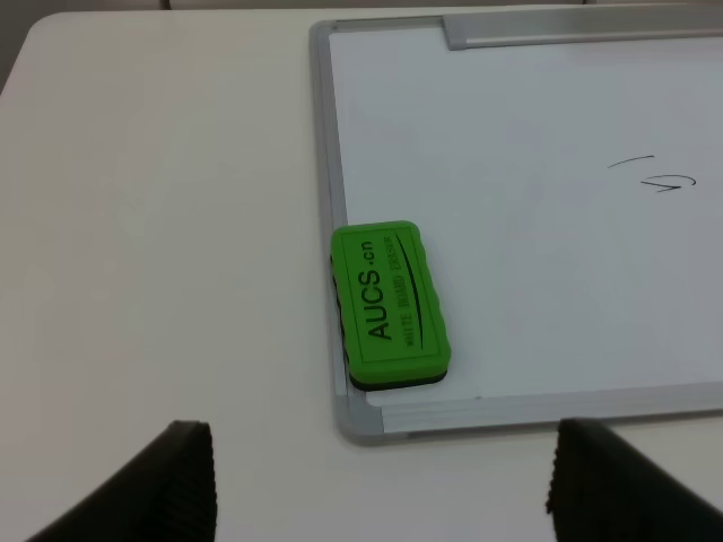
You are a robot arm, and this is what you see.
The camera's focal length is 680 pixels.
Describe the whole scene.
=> A whiteboard with a grey frame lies on a pale tabletop, with a green eraser resting on its lower left corner. A few short black marks are drawn on the right side of the board. Two dark gripper fingers show at the bottom edge of the photo.
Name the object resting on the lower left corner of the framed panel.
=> A green whiteboard eraser
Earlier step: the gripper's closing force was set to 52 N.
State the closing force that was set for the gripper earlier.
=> 52 N
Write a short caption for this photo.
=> Green eraser on a marked whiteboard
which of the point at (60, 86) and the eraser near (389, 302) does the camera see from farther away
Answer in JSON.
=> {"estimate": "point at (60, 86)"}
